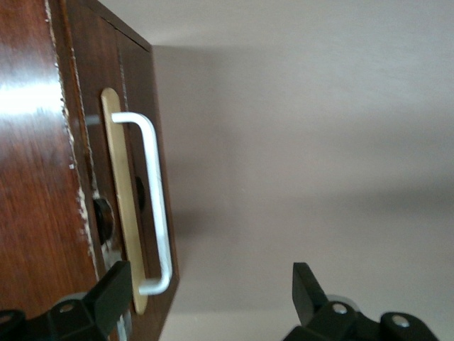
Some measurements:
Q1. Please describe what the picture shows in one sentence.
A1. A dark brown wooden piece of furniture with a white handle mounted on a pale strip stands against a plain, light-coloured wall, with black gripper parts visible at the bottom of the picture.

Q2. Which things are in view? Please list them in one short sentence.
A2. In view are a dark brown wooden furniture piece, a white handle on a pale strip, a plain wall and two black gripper fingers.

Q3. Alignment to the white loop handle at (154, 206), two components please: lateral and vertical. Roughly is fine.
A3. 5 cm left, then 3 cm up

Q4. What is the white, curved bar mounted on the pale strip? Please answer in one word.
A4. Handle.

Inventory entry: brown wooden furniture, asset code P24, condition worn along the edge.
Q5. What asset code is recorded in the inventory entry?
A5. The recorded asset code is P24.

